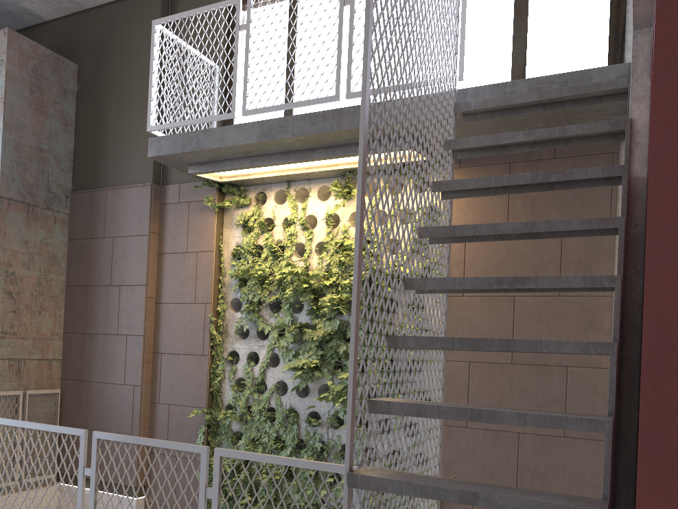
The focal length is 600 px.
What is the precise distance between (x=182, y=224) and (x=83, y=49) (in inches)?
95.0

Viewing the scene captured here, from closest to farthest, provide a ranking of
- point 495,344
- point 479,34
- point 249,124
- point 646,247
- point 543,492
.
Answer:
point 646,247 → point 543,492 → point 495,344 → point 249,124 → point 479,34

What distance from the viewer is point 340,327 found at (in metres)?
5.20

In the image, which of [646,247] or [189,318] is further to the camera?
[189,318]

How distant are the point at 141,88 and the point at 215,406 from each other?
3.32m

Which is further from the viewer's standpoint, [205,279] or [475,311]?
[205,279]

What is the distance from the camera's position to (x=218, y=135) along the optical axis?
193 inches

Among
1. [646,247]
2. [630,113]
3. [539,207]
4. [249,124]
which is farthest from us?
[249,124]

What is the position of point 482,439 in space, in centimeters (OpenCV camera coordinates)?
(108, 138, 437)

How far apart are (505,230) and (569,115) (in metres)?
1.37

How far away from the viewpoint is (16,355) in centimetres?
594

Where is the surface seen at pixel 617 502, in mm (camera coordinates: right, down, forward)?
(1415, 1245, 2896)

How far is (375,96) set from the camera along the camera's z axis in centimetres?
277

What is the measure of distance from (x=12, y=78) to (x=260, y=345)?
3.58 m

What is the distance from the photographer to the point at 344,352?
16.9 feet

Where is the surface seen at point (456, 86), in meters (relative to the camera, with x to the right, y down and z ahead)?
(0.72, -1.02, 3.90)

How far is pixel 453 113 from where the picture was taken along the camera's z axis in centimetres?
386

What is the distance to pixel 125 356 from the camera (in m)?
6.00

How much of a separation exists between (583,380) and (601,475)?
2.17 ft

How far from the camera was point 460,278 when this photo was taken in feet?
9.45

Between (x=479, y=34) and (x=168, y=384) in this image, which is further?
(x=168, y=384)

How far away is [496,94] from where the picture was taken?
3.95 m

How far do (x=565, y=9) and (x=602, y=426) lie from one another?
3756 mm
